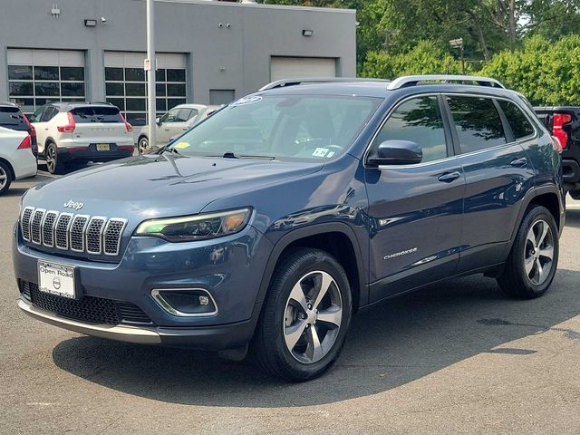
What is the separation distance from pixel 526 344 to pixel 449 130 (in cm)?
162

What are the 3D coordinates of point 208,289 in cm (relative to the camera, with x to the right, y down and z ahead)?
(-42, 37, 444)

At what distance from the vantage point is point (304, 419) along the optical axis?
14.4 feet

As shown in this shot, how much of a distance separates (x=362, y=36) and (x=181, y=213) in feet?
230

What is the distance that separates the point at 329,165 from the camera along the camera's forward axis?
519 centimetres

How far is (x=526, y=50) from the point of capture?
3900 cm

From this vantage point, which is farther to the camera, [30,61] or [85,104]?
[30,61]

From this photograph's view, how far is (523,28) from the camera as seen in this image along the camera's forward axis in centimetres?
6009

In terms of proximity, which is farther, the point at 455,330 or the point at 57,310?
the point at 455,330

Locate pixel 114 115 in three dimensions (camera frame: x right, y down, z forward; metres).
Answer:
(-4.15, -2.41, 20.31)

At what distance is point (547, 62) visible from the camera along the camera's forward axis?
33969mm

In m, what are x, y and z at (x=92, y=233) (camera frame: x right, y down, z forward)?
(-1.05, 0.08, 4.57)

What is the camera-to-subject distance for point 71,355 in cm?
545

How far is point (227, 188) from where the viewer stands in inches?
184

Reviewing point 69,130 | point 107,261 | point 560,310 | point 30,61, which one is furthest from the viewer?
point 30,61

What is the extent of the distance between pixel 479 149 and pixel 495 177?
9.5 inches

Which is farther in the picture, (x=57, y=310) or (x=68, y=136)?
(x=68, y=136)

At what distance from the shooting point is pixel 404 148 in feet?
17.4

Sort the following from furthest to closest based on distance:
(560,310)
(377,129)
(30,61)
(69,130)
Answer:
(30,61)
(69,130)
(560,310)
(377,129)

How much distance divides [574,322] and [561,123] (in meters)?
5.59

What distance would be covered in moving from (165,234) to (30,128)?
15095 mm

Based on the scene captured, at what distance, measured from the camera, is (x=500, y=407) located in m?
4.56

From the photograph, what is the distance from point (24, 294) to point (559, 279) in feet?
16.1
